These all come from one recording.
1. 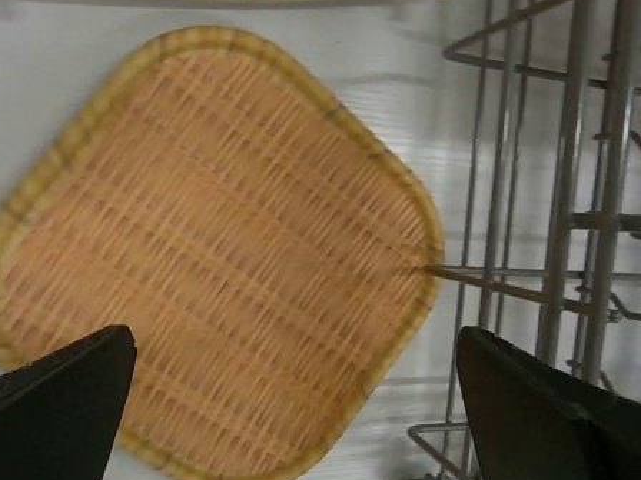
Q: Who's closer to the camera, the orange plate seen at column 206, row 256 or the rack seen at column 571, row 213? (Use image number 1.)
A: The closer one is the rack.
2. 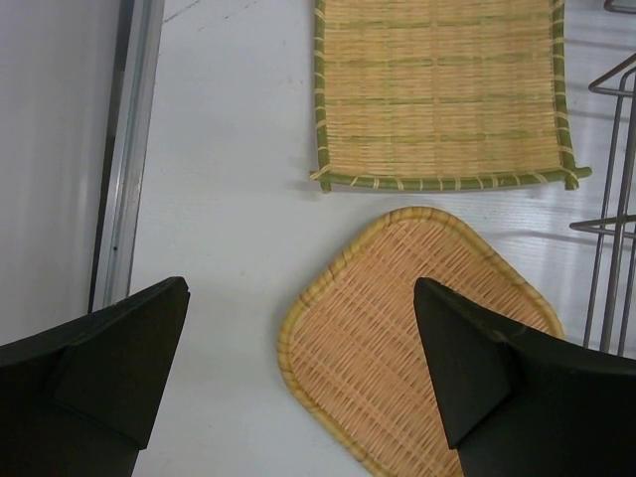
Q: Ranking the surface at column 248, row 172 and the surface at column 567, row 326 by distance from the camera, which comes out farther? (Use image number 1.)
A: Looks like the surface at column 567, row 326.
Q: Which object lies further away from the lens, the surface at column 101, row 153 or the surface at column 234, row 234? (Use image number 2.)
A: The surface at column 101, row 153 is farther.
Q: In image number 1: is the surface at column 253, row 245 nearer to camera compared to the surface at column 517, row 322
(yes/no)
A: yes
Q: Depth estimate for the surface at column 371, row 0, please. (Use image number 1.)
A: The camera is 30.8 cm from the surface at column 371, row 0.
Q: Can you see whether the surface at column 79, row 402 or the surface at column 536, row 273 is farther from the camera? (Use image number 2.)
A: The surface at column 536, row 273.
